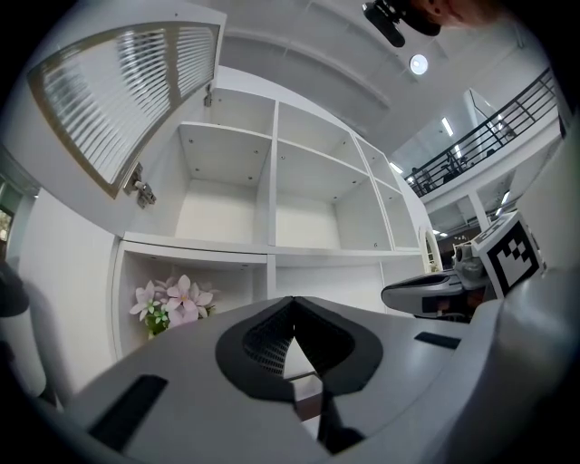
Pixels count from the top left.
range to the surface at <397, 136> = 293.4 cm
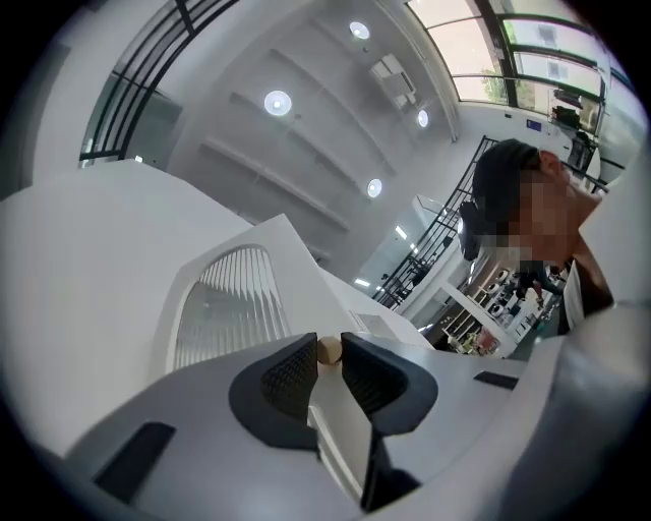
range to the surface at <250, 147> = 246.2 cm
